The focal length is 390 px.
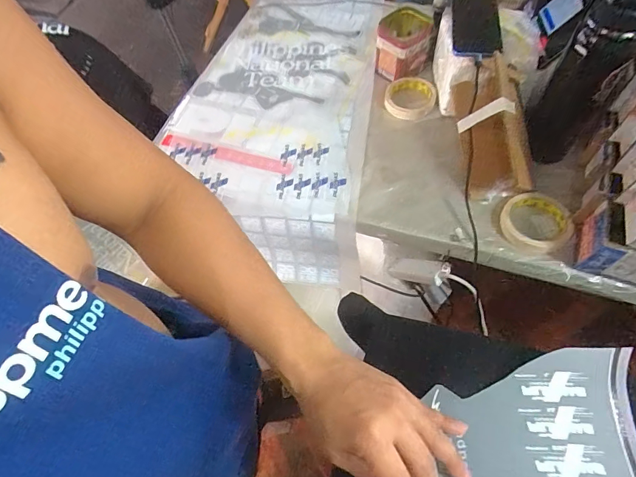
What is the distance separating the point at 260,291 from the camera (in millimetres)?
342

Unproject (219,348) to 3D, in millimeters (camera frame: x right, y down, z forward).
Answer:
(-82, 92, 329)

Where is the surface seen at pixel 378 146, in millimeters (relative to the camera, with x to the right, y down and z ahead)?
(110, -169, 720)

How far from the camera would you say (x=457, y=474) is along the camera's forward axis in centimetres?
32.7

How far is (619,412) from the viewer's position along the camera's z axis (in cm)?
35.0

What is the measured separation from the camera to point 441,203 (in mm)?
633

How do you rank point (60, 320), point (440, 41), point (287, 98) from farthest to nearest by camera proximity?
1. point (287, 98)
2. point (440, 41)
3. point (60, 320)

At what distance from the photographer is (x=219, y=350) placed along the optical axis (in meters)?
0.330

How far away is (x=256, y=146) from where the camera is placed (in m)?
0.720

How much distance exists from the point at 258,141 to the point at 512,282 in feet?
1.681

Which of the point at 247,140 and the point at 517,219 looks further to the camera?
the point at 247,140

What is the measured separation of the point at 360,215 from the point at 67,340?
503mm

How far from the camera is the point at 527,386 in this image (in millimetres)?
364

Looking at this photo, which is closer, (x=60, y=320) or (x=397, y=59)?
(x=60, y=320)

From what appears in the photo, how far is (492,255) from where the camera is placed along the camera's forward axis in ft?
1.951

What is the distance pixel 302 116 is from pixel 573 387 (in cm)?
60.2

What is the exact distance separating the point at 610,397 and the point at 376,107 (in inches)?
22.70

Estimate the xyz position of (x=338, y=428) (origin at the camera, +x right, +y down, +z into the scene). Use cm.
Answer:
(1.5, 14.5, 30.0)

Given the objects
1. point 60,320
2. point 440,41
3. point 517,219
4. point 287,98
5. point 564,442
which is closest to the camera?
point 60,320

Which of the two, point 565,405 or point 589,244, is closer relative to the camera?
point 565,405

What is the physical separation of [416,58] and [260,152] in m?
0.349

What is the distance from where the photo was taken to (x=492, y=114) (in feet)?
1.901

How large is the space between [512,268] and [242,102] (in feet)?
1.898
